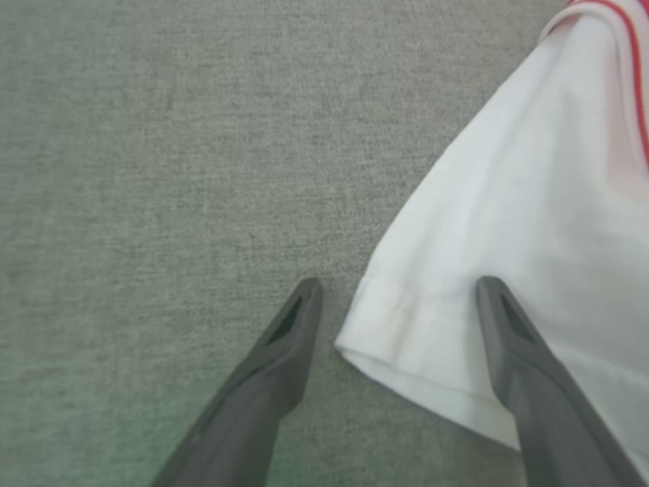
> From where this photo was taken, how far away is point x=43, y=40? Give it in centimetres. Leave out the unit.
12.5
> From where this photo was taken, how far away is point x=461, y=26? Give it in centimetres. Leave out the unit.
12.9
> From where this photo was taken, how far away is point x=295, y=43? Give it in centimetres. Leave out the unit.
12.6
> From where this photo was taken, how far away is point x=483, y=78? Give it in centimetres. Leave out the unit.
12.3
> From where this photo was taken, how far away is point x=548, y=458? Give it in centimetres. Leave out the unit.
5.8
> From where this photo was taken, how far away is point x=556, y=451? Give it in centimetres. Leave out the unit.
5.8
